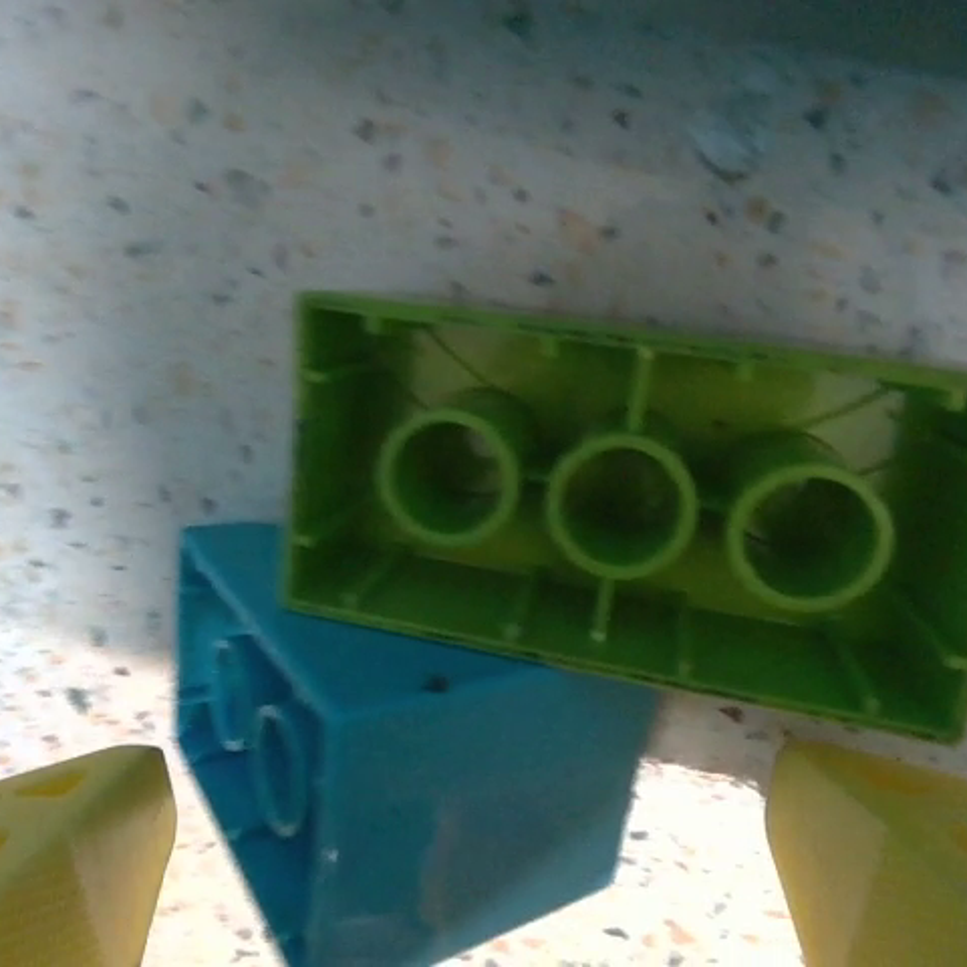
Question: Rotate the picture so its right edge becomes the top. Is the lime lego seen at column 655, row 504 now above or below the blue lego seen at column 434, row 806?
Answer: above

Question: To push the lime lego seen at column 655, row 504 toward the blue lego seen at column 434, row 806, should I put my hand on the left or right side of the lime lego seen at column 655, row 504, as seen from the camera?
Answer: right

